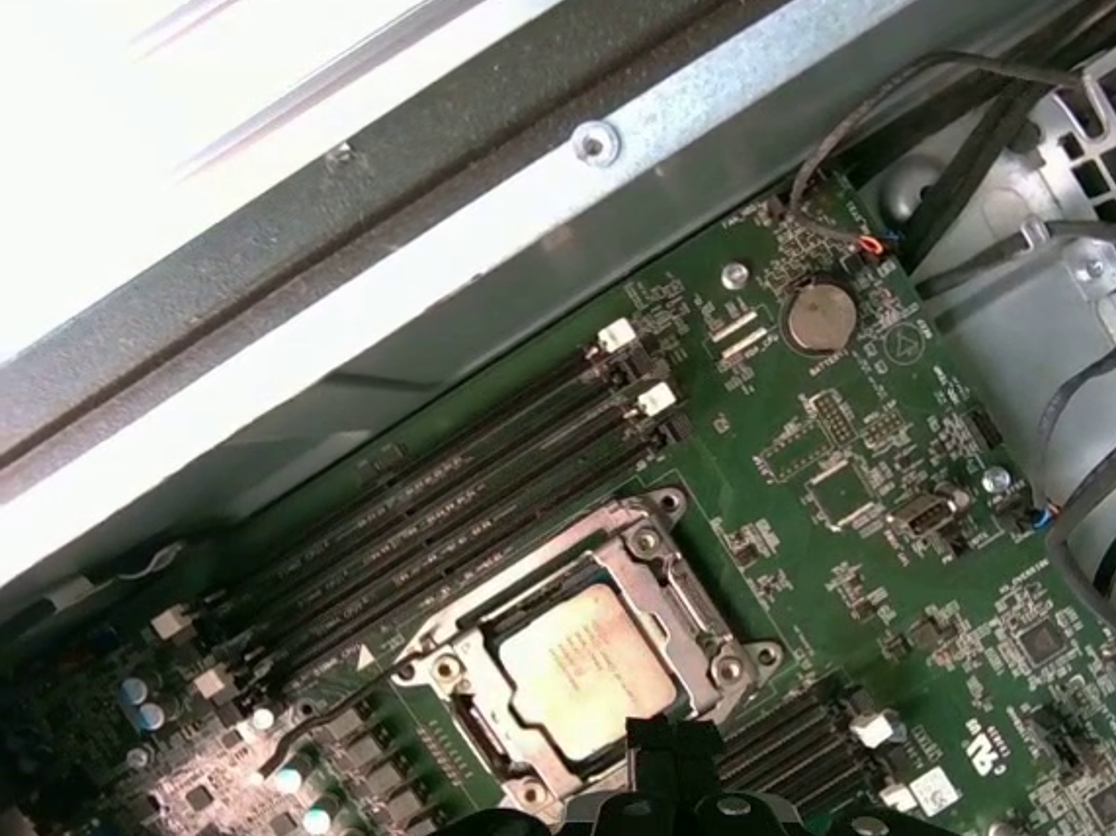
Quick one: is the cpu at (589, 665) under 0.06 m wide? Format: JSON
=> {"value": true}
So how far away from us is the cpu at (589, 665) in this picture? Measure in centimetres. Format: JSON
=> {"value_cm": 22.6}
